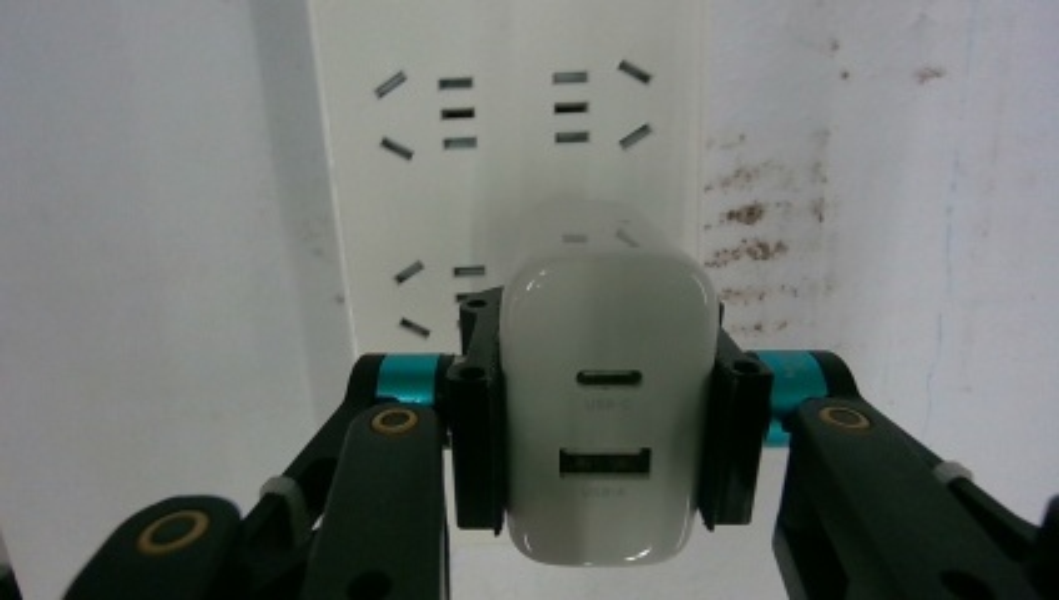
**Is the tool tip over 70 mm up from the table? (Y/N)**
N.

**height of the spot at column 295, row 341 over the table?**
Around 0 mm.

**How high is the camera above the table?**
Around 155 mm.

